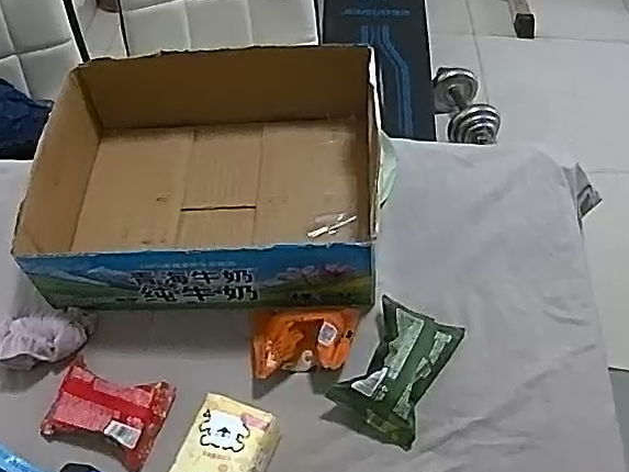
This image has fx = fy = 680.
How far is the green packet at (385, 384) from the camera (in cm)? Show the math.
Physical size ≈ 11.6 cm
Endpoints: (363, 430), (419, 313)
Size in the image = √((419 - 363)² + (430 - 313)²) = 130 px
Depth = focal length × physical size / size in the image = 680 × 11.6 / 130 = 60.7 cm
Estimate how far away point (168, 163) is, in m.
0.678
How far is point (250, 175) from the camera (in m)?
0.673
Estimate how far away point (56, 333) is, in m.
0.554
